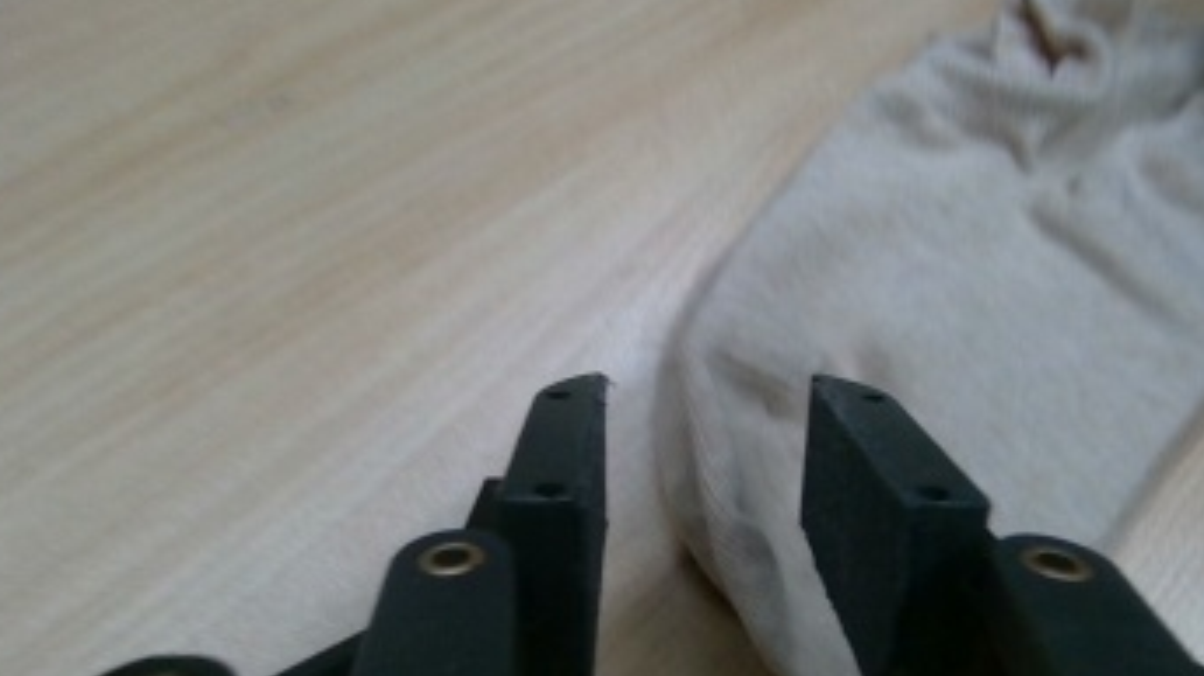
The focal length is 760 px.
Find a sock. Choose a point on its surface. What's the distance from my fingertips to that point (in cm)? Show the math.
Where the fingertips would meet: at (698, 446), depth ≈ 11.4 cm
Sock: at (1006, 253), depth ≈ 15.5 cm
Forward = object depth - fingertip depth = 15.5 - 11.4 = 4.1 cm
Right of the fingertips ≈ 6.6 cm
Down from the fingertips ≈ -3.7 cm
Straight-line distance = sqrt(forward^2 + right^2 + down^2) = sqrt(4.1^2 + 6.6^2 + (-3.7)^2) = 8.6 cm
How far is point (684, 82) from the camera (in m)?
0.186
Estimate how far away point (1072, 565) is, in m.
0.068
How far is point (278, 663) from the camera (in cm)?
12.0
